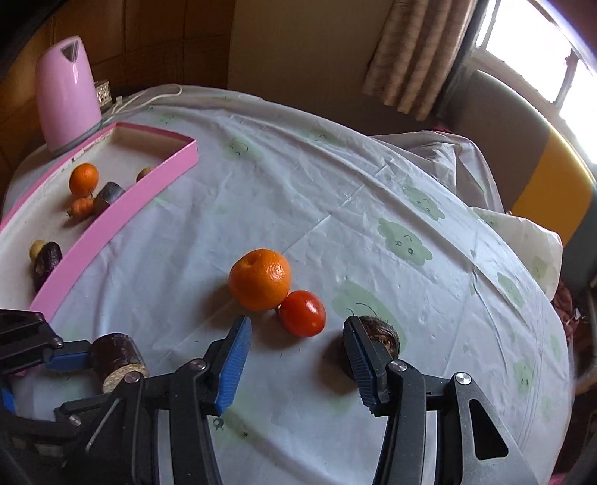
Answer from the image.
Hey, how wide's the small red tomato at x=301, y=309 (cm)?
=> That'd be about 2.8 cm.
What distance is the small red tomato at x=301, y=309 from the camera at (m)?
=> About 0.136 m from the camera.
